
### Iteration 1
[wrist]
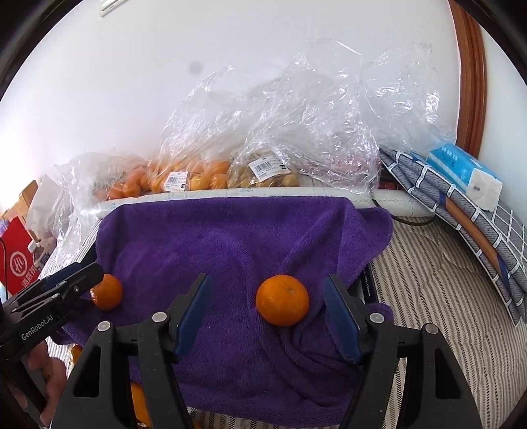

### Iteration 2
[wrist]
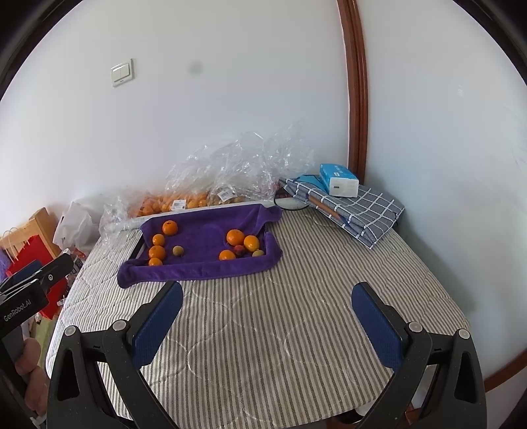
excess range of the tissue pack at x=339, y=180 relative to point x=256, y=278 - 14.6 centimetres.
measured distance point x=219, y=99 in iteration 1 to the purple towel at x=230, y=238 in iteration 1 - 24.5 centimetres.
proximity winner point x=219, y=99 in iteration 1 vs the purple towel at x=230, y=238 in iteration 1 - The purple towel at x=230, y=238 in iteration 1.
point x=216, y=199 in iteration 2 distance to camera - 60.1 centimetres.
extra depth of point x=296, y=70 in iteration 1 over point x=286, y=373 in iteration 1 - 9.4 centimetres.
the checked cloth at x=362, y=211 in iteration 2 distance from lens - 49.9 centimetres.
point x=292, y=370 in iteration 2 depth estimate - 23.2 centimetres.
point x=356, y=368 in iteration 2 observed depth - 21.8 centimetres.
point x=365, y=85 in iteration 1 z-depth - 17.0 centimetres.
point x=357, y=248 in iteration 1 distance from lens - 16.6 centimetres.
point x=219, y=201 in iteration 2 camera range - 59.5 centimetres.
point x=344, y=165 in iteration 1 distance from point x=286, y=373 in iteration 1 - 22.8 centimetres.
